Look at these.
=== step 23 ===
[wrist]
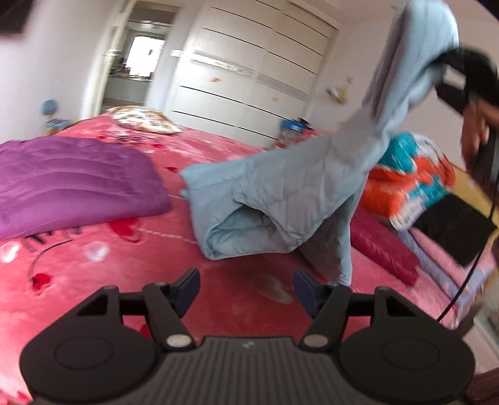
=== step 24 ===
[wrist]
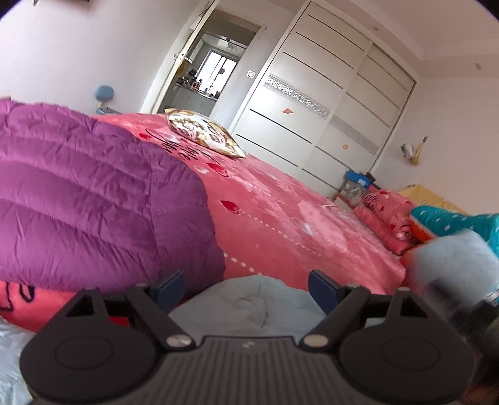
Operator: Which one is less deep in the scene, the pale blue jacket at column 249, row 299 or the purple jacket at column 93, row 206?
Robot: Going with the purple jacket.
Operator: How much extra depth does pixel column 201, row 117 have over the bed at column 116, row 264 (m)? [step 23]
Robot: Pixel column 201, row 117 sits 1.99 meters further back.
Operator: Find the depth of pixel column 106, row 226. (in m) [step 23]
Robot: About 0.37 meters from the camera.
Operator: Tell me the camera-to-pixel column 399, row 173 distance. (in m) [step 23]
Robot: 0.84 meters, roughly.
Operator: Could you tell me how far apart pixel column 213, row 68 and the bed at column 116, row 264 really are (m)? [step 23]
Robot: 2.39 meters
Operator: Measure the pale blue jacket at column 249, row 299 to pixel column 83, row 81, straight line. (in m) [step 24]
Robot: Looks like 1.87 meters.
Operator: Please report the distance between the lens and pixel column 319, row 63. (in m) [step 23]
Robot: It's 2.26 meters away.
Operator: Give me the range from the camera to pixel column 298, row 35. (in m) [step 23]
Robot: About 2.01 meters.
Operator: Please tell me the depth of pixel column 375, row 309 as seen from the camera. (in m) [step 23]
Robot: Around 0.07 meters.
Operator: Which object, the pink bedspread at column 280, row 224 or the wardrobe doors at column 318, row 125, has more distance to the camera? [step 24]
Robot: My answer is the wardrobe doors.
